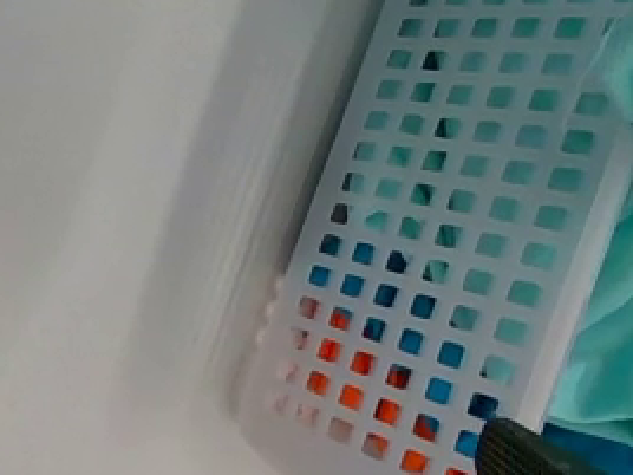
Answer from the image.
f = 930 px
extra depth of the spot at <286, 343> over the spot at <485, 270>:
4.0 cm
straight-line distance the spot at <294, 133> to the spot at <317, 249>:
3.8 cm
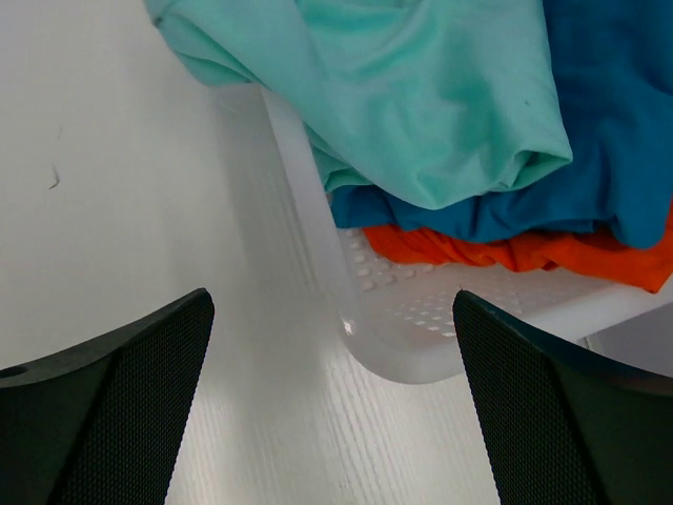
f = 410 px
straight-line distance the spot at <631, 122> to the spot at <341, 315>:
16.4 cm
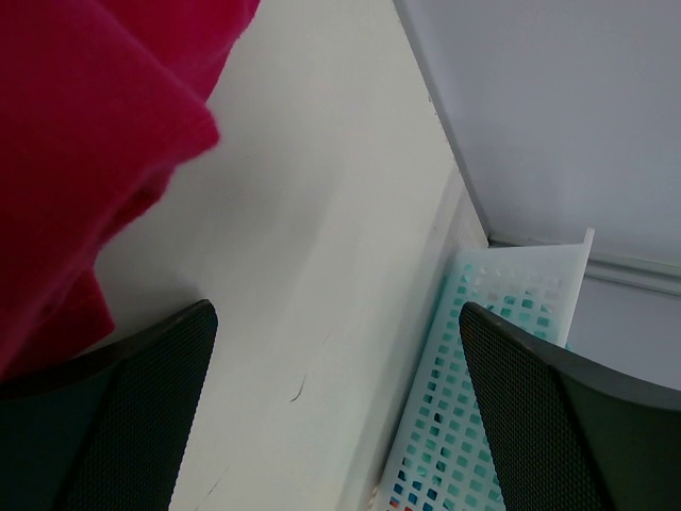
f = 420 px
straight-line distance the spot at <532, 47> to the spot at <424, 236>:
14.0 cm
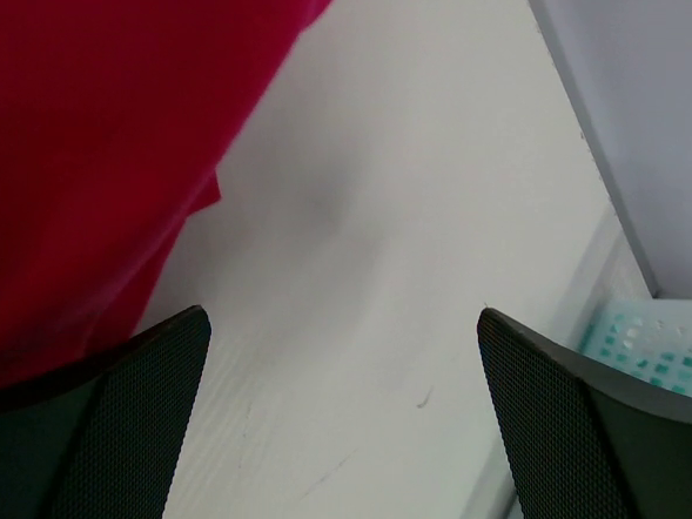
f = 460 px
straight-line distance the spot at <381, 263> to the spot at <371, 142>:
5.4 cm
